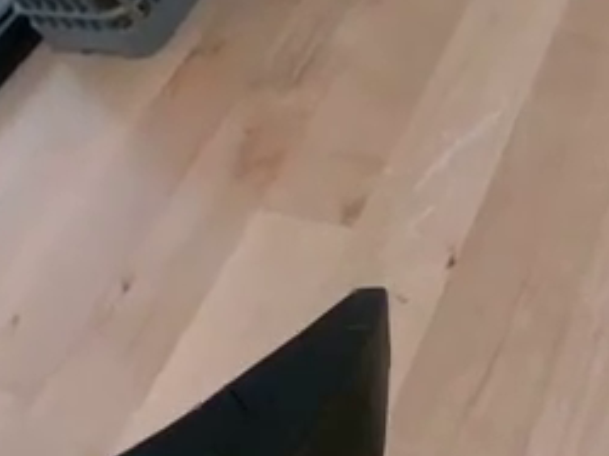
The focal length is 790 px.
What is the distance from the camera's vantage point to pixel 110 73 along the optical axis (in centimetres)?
43.6

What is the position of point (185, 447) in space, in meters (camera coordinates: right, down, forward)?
(-0.009, 0.018, 0.067)

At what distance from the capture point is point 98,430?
0.304m

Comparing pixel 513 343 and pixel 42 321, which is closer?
pixel 513 343

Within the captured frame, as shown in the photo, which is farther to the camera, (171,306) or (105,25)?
(105,25)

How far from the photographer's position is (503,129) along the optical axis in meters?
0.310

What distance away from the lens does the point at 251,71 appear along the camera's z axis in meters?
0.393

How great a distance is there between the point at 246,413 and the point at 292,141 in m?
0.286

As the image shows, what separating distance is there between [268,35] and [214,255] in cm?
13.3

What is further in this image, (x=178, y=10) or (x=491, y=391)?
(x=178, y=10)

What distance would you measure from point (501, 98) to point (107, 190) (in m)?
0.185

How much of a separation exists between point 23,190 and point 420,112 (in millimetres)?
200

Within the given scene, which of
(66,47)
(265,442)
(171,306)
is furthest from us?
(66,47)

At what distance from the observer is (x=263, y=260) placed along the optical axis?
0.320 meters

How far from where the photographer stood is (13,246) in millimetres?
385

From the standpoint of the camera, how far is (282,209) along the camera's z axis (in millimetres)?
332

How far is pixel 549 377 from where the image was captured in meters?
0.245

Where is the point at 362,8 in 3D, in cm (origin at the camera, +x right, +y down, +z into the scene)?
(3.0, -10.9, 38.9)

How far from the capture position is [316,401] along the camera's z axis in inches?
2.89

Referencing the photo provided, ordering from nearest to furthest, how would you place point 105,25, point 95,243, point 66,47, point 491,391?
point 491,391 → point 95,243 → point 105,25 → point 66,47

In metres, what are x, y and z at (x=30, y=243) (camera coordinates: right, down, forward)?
(-0.121, 0.007, 0.381)

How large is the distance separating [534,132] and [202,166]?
15.0cm

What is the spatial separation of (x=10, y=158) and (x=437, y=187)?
0.761 ft
